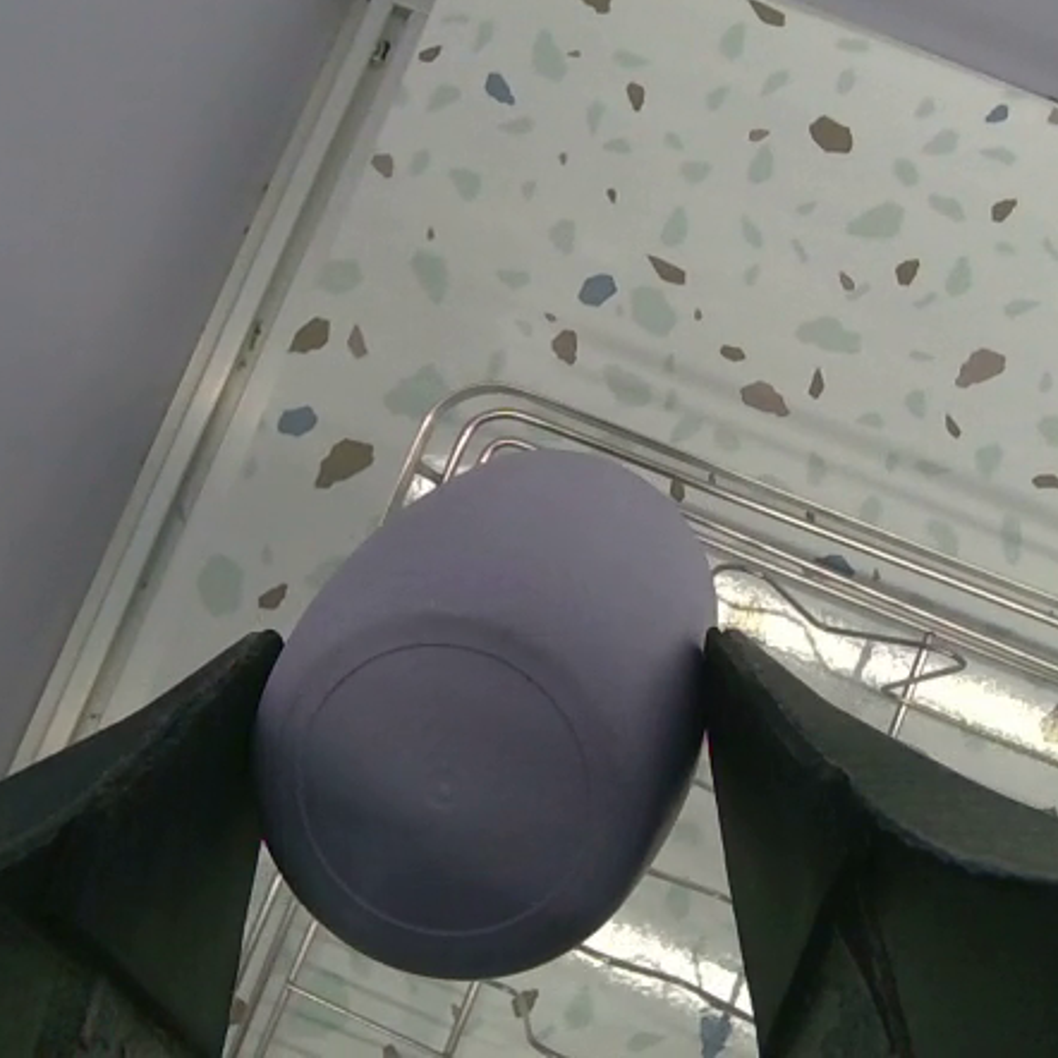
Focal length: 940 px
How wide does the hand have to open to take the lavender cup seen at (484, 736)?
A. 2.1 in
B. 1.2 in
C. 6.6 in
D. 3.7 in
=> A. 2.1 in
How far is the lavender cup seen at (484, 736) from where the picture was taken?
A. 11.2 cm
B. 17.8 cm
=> A. 11.2 cm
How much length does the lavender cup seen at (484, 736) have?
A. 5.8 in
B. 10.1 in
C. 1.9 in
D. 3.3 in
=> D. 3.3 in
